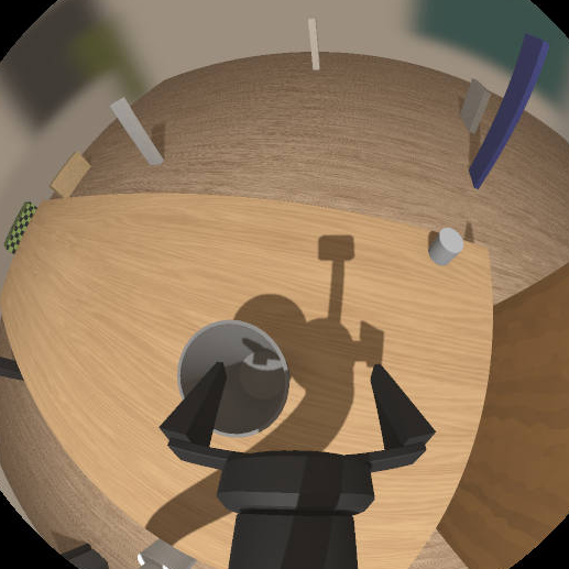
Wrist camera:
### Estimate the distance that separates the cylinder at (446, 247) and the cup at (243, 372). (in centimetres) Roughly is fine.
29 cm

### distance camera the cup at (243, 372)
(in centimetres) Roughly is fine.
25 cm

### What is the depth value of the cylinder at (446, 247) (centimetres)? Roughly is fine.
23 cm

### Identify the one closer to the camera: the spot at (487, 354) or the spot at (120, 236).
the spot at (487, 354)

### The spot at (477, 310) or the spot at (490, 433), farther from camera?
the spot at (490, 433)

### What's the depth of the spot at (166, 326) in this frame (centimetres)? Roughly is fine.
29 cm

### Please report the distance between the lens and the spot at (330, 304). (in centimetres) Roughly is fine.
27 cm

### What's the depth to the spot at (423, 386) (centimetres)? Roughly is fine.
21 cm

